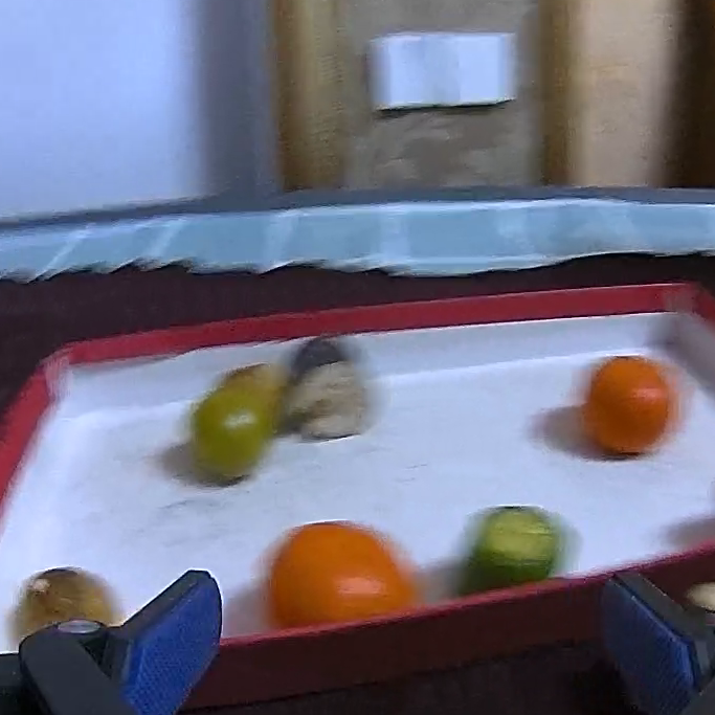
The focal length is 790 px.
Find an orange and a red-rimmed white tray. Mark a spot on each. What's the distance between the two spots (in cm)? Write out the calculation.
Orange: pixel (330, 571), depth ~ 19.9 cm
Red-rimmed white tray: pixel (86, 476), depth ~ 29.3 cm
Difference in the image plane ~ 11.0 cm
Depth difference = 29.3 - 19.9 = 9.4 cm
Total distance = sqrt(difference in the image plane**2 + depth difference**2) = sqrt(11.0**2 + 9.4**2) = 14.5 cm
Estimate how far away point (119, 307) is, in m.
0.451
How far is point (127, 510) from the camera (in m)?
0.274
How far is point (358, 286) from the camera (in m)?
0.470
